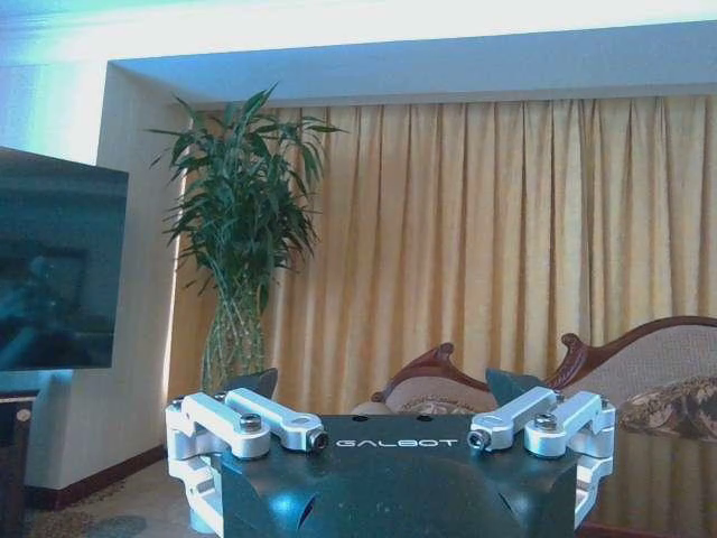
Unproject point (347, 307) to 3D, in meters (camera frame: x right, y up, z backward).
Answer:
(-0.079, -0.207, -2.770)

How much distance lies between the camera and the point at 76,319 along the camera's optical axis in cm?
199.2

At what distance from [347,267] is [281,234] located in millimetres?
675

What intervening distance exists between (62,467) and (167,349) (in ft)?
2.948

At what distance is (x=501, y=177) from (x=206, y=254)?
1753 millimetres

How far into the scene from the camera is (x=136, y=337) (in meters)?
2.595

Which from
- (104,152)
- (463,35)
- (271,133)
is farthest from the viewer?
(271,133)

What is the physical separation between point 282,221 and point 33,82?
161.4 centimetres

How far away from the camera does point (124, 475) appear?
2.528 metres

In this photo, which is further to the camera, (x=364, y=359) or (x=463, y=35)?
(x=364, y=359)

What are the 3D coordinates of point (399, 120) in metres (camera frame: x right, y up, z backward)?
(0.248, 0.984, -2.812)

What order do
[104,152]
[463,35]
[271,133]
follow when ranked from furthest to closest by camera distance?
1. [271,133]
2. [104,152]
3. [463,35]

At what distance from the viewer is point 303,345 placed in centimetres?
276.6

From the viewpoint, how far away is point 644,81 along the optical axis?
226.8 cm

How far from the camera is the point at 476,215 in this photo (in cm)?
266.0

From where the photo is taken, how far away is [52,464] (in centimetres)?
213.9

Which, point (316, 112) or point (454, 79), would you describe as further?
point (316, 112)

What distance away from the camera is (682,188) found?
249.2cm

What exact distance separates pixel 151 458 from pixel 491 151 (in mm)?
2844

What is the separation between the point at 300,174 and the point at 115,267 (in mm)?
1272

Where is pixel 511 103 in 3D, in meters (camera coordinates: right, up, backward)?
(0.926, 1.049, -2.693)

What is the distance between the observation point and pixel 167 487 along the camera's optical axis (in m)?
2.412
